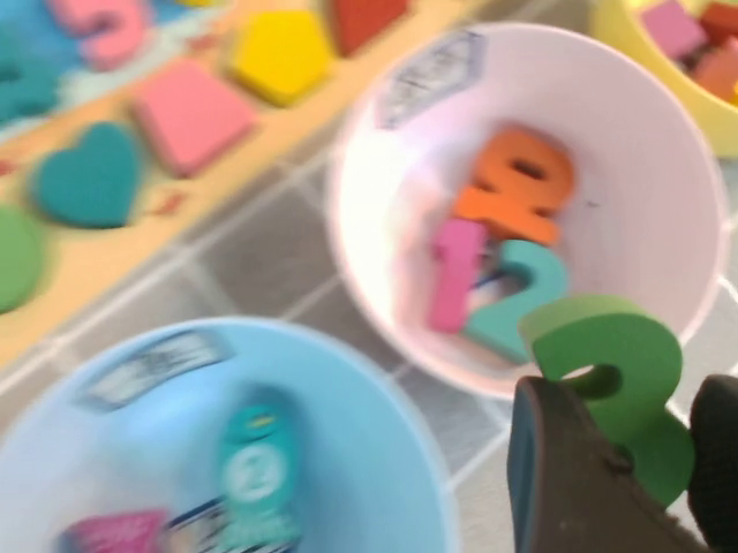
Q: How do the light blue bowl seen at (379, 391) and the surface at (93, 240) compare, which is closer to the camera? Answer in a sentence.
A: Out of the light blue bowl seen at (379, 391) and the surface at (93, 240), closest to the camera is the light blue bowl seen at (379, 391).
Q: Say which is nearer to the lens: the surface at (168, 20) or the surface at (288, 370). Answer in a sentence.
A: For the surface at (168, 20) versus the surface at (288, 370), closer to the camera is the surface at (288, 370).
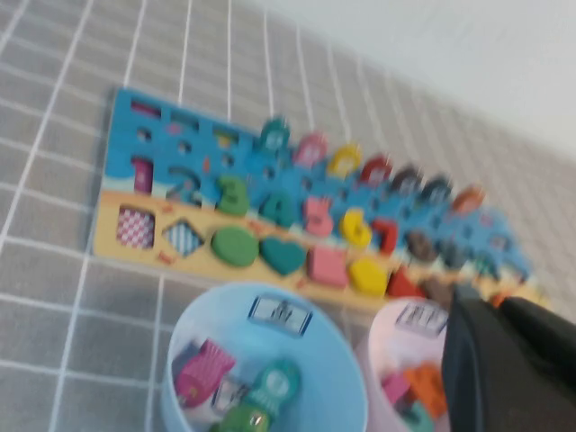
Q: How do the pink bowl seen at (387, 337) and the surface at (171, 411) compare, which is closer to the camera? Answer in a sentence.
A: Out of the pink bowl seen at (387, 337) and the surface at (171, 411), closest to the camera is the surface at (171, 411).
Q: Say which is nearer to the lens: the surface at (207, 313) or the surface at (260, 272). Answer in a sentence.
A: For the surface at (207, 313) versus the surface at (260, 272), closer to the camera is the surface at (207, 313).
